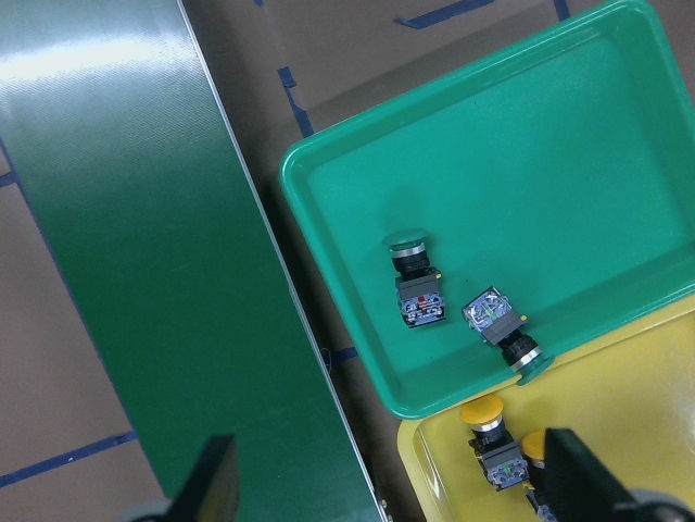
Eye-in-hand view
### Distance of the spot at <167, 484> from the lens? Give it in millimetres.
approximately 385 mm

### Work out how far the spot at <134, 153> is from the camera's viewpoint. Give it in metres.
approximately 0.355 m

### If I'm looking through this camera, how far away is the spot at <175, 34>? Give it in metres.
approximately 0.345 m

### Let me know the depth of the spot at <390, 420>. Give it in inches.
approximately 18.2 in

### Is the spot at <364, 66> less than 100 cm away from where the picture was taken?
yes

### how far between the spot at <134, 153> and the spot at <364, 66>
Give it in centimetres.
approximately 19.6 cm

